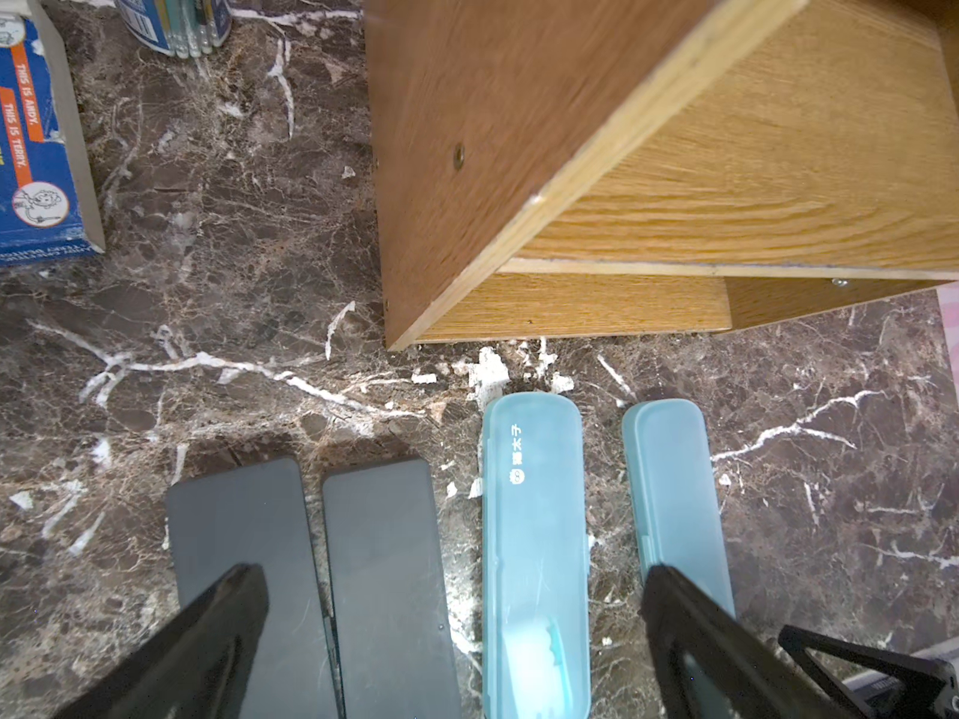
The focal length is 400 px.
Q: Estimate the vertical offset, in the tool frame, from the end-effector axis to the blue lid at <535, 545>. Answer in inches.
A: 5.8 inches down
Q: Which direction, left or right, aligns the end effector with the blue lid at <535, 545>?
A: Right
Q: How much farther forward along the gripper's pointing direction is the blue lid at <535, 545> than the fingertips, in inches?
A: 5.2 inches
